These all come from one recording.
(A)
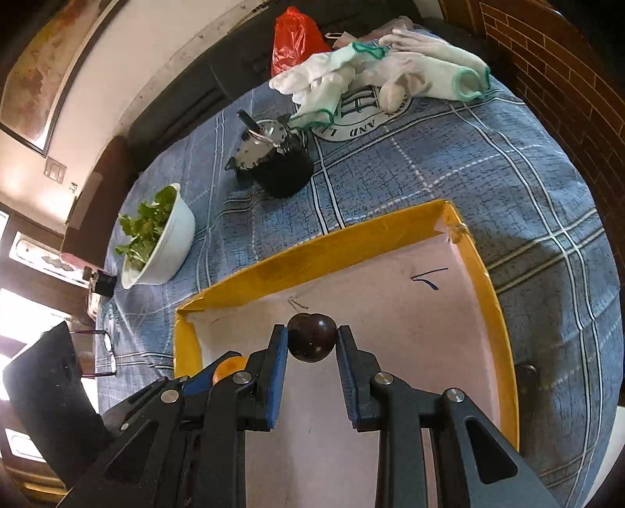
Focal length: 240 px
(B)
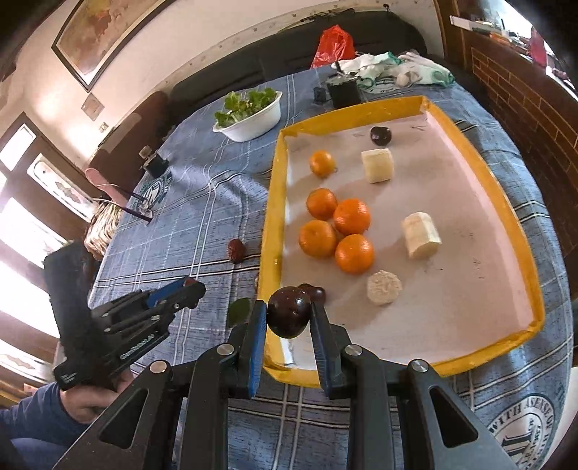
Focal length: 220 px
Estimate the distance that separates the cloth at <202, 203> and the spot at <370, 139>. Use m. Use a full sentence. A straight line from the cloth at <202, 203> to the spot at <370, 139> would be 0.288 m long.
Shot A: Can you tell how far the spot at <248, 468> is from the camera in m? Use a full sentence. The distance from the camera to the spot at <248, 468> is 0.153 m.
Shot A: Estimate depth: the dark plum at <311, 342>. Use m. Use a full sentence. The depth of the dark plum at <311, 342> is 0.116 m.
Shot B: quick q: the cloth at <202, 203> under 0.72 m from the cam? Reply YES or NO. YES
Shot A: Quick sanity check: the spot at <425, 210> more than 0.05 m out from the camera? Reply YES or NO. YES
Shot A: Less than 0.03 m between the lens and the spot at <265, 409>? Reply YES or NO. NO
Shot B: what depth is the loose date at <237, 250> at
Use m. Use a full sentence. From the lens, the loose date at <237, 250> is about 0.259 m away.
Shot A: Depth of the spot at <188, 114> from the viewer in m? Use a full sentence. The spot at <188, 114> lies at roughly 1.055 m from the camera.
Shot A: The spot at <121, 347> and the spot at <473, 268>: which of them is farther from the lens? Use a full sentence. Ranking the spot at <121, 347> and the spot at <473, 268> by depth, the farther comes out as the spot at <121, 347>.
